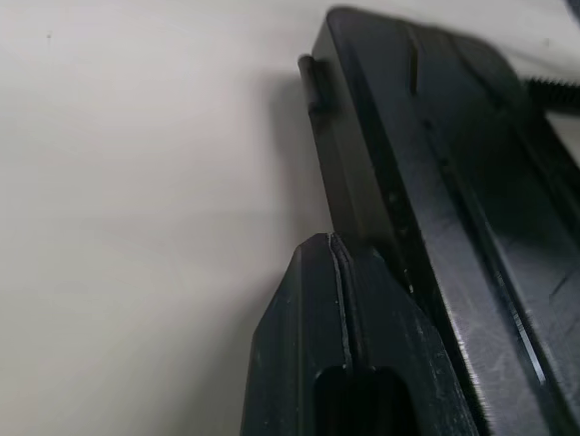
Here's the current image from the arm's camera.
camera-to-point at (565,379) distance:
7.2 centimetres
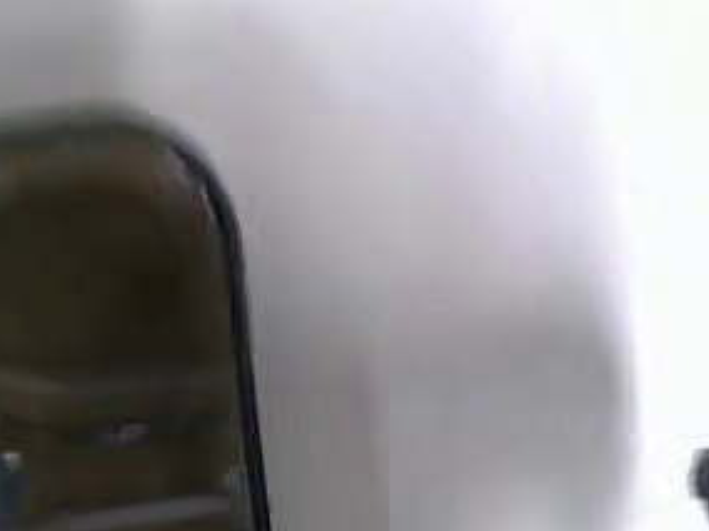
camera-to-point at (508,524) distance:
11.5 centimetres
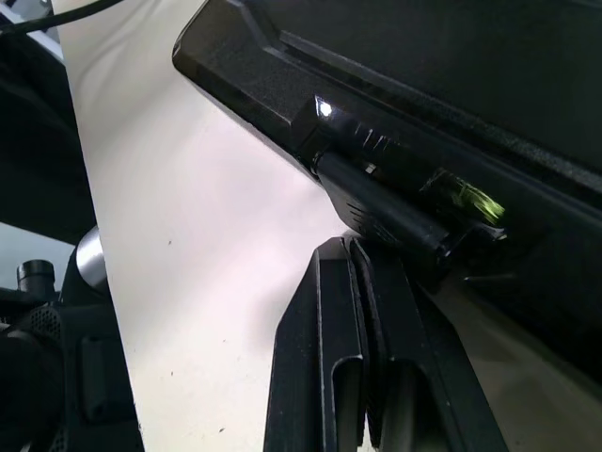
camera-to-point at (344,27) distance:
8.0 centimetres
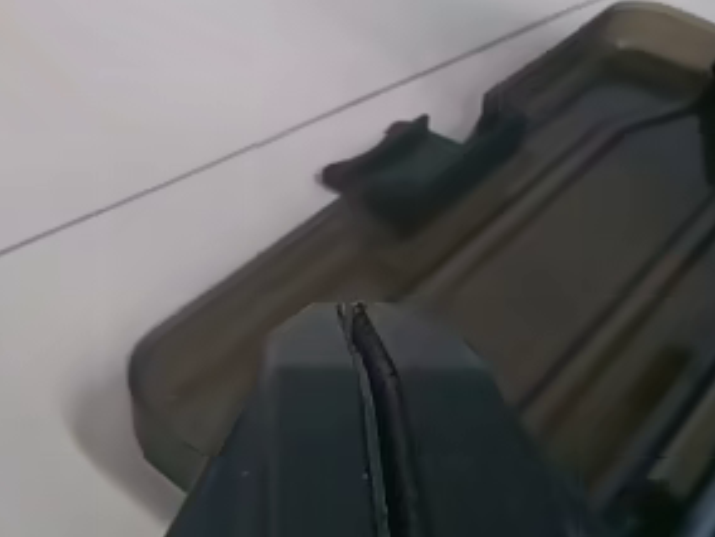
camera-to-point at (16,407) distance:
18.2 centimetres
